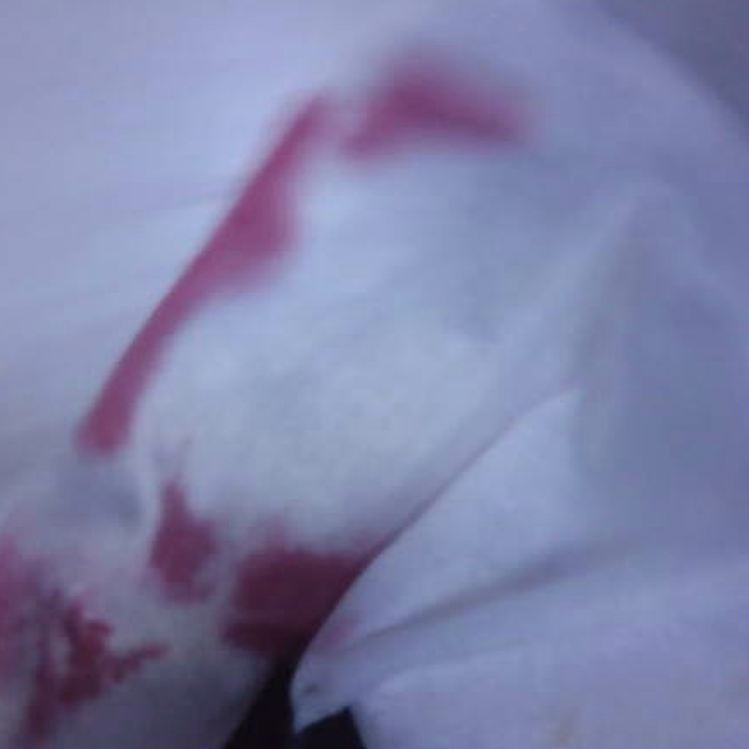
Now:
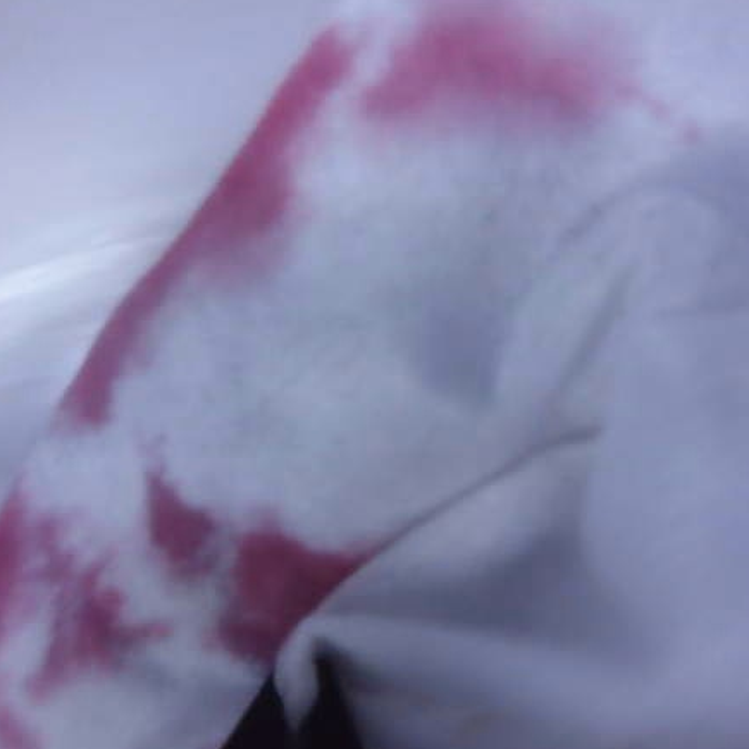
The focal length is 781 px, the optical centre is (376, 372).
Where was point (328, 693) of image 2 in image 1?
on the gripper
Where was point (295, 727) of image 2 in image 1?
on the gripper
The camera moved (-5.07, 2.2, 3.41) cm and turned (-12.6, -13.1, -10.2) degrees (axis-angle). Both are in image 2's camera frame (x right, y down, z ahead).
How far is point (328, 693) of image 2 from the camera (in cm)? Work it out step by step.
In image 1: it moves with the camera, so can't triangulate
Estimated depth ~ 8.8 cm
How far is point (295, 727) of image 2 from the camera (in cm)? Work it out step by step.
In image 1: it moves with the camera, so can't triangulate
Estimated depth ~ 8.7 cm
